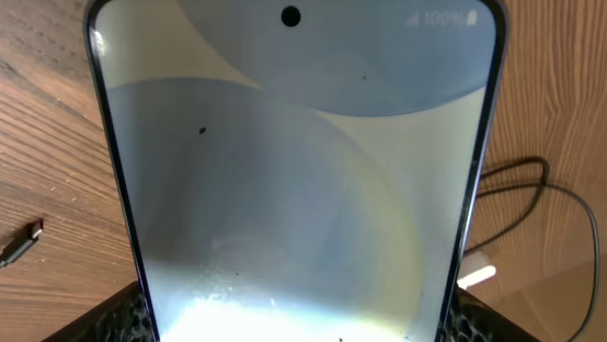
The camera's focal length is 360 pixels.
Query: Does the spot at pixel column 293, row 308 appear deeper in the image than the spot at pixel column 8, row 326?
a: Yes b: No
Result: b
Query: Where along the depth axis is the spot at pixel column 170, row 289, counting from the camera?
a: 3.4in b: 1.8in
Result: a
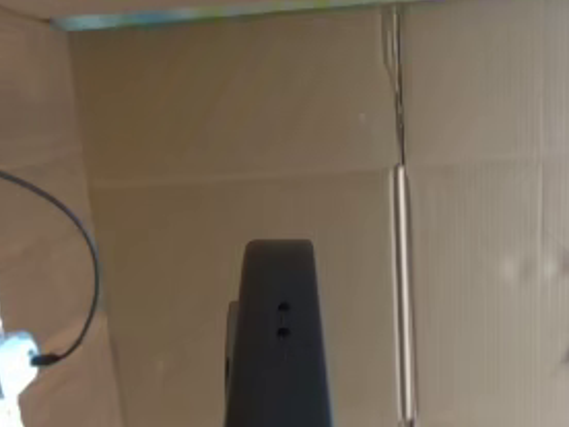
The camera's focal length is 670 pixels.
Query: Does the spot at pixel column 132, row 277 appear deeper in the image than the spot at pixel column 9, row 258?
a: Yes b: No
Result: a
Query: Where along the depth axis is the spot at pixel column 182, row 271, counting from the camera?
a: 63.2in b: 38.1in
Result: b
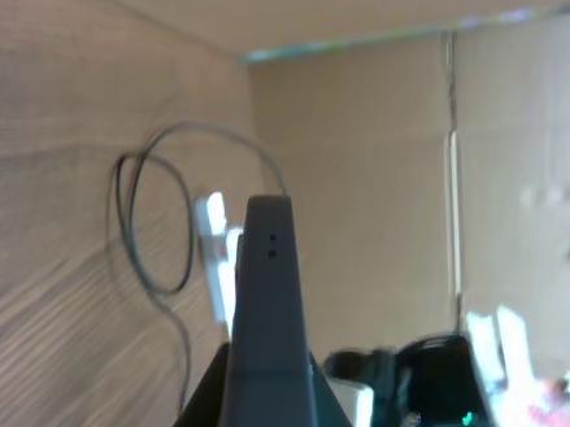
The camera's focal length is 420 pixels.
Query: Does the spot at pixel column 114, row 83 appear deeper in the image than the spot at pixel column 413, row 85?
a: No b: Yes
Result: a
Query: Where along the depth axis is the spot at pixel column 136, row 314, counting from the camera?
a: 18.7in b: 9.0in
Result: a
